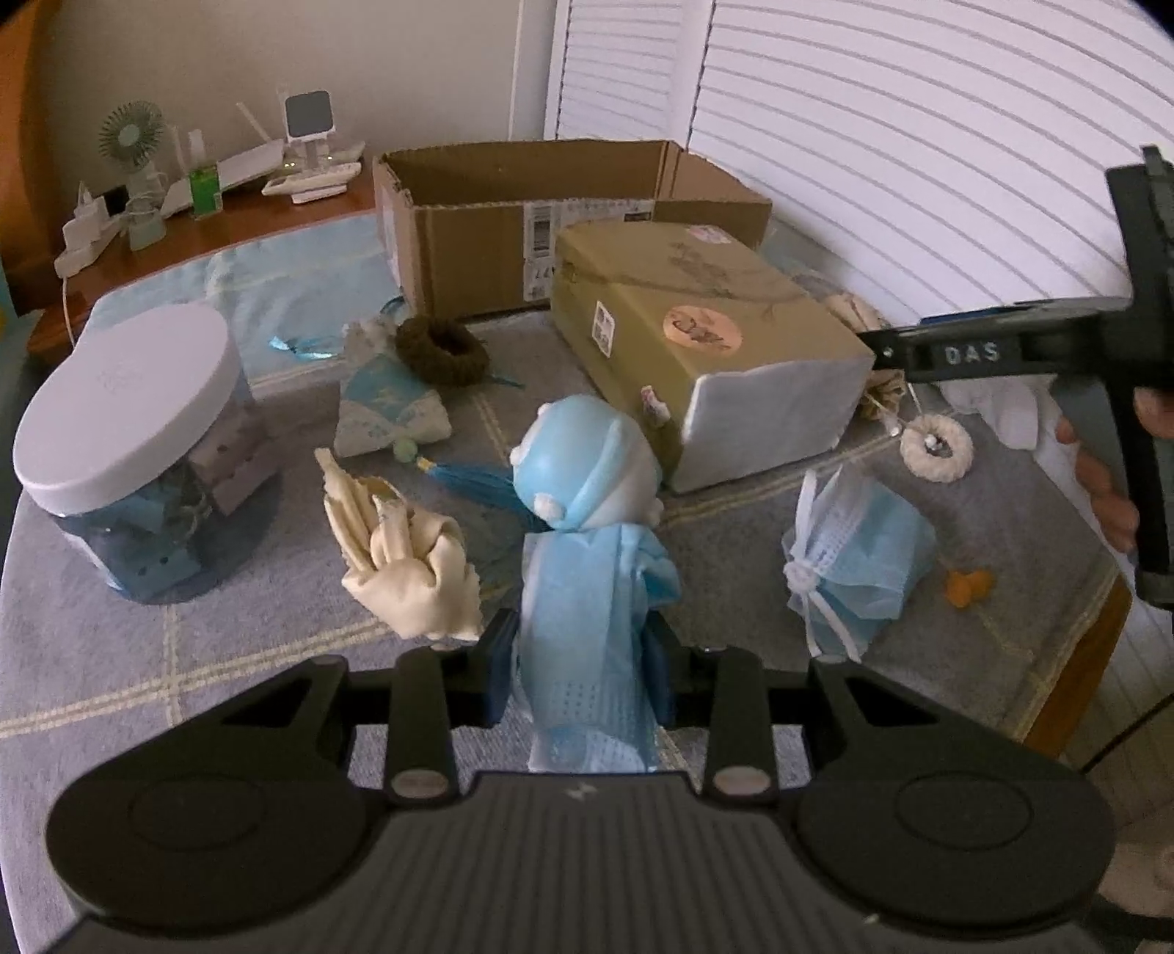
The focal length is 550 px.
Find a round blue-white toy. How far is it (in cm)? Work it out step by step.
Location: (585, 461)
Edges: (513, 466), (655, 459)
Apparent size = √((655 - 513)² + (466 - 459)²) = 142 px
True size ≈ 4.5 cm
Distance = focal length × true size / apparent size = 550 × 4.5 / 142 = 17.4 cm
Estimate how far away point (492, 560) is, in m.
0.187
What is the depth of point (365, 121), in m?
0.711
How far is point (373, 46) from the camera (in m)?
0.615
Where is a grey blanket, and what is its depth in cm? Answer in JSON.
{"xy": [128, 674], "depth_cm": 13.7}
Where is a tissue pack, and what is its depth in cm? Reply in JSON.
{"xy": [735, 372], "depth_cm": 17.5}
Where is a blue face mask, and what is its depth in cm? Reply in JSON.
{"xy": [858, 548], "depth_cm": 16.2}
